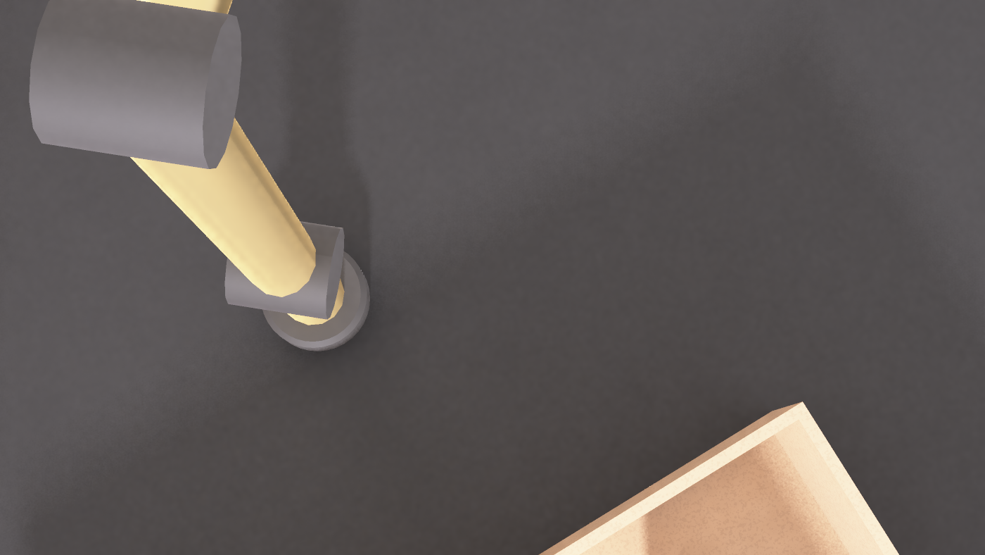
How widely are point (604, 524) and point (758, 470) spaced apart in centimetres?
16.9

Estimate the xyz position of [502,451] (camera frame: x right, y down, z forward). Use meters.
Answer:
(0.007, 0.124, 1.157)

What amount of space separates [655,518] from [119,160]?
466mm

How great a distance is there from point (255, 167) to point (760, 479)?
0.550m

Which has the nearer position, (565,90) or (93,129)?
(93,129)

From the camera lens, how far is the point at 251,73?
1194 millimetres

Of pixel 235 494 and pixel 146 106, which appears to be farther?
pixel 235 494

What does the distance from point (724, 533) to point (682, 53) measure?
0.350 m

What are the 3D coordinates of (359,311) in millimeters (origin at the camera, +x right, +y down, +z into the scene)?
(-93, 24, 1137)

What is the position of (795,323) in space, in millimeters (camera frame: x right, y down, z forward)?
(218, 33, 1167)

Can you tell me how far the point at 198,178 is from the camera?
2.170 feet

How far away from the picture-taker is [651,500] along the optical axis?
1.032 meters

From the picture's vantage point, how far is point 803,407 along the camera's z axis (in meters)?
1.039

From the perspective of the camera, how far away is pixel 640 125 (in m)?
1.187

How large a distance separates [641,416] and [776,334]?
4.49 inches

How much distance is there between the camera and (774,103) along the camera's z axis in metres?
1.188

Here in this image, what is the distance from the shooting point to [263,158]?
1186 millimetres

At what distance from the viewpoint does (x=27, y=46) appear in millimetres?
1199

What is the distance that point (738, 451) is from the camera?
40.79 inches

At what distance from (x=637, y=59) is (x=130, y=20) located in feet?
2.200
